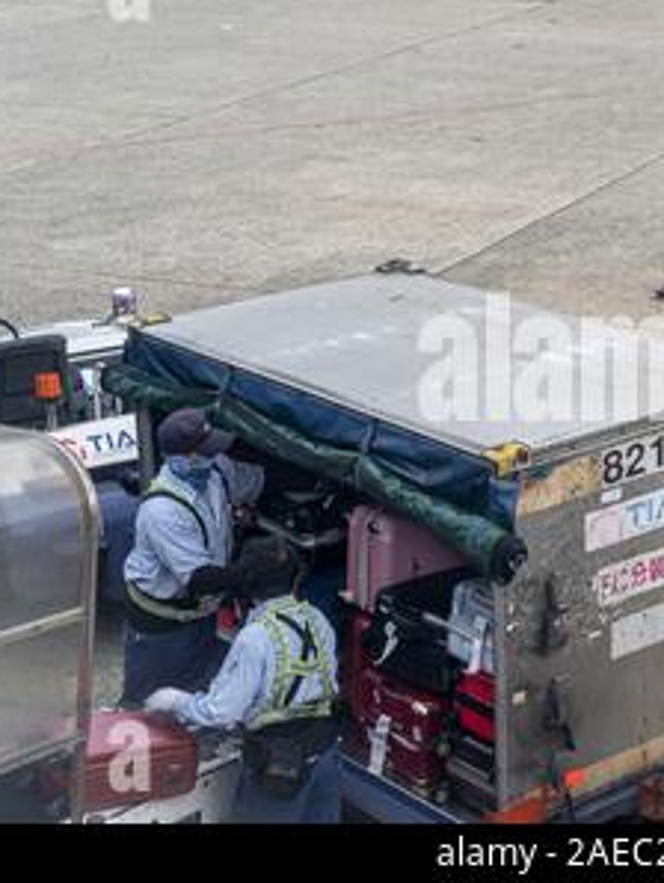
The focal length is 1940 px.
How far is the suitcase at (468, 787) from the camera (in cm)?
734.8
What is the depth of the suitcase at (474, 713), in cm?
725.8
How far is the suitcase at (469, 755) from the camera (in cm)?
731.8
